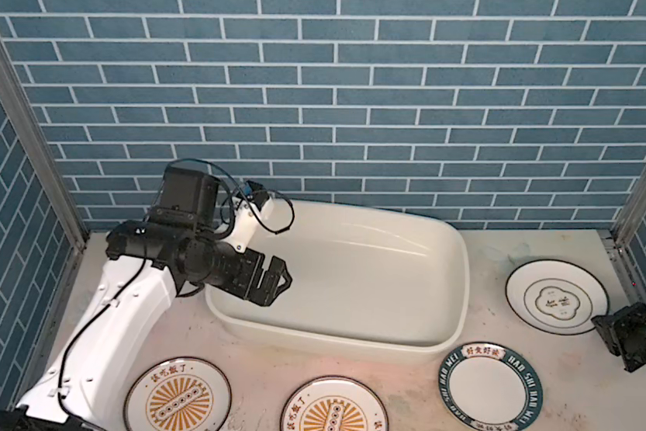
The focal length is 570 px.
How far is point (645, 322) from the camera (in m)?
0.889
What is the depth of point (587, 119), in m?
1.058
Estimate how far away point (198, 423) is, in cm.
94.8
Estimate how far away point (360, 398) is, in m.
0.976
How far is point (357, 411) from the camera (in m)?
0.962
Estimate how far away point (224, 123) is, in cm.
106.2
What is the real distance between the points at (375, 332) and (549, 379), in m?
0.318
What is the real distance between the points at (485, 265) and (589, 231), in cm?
26.8
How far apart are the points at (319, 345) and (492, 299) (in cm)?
39.6
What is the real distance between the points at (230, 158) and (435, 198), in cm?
43.3
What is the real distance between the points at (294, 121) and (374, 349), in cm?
44.7
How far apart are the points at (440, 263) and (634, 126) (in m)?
0.438
